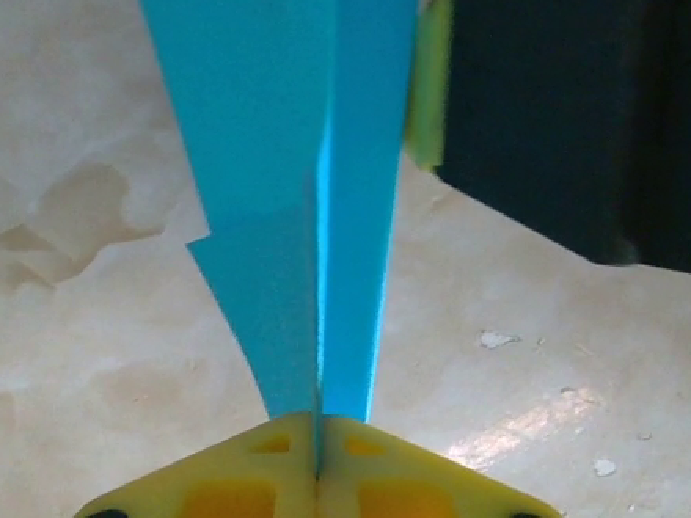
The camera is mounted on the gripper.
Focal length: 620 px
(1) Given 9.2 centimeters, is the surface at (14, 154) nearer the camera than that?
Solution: No
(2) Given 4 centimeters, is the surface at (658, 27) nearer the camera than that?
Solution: No
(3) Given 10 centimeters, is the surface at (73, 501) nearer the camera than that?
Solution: No
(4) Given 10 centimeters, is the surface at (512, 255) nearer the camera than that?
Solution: No
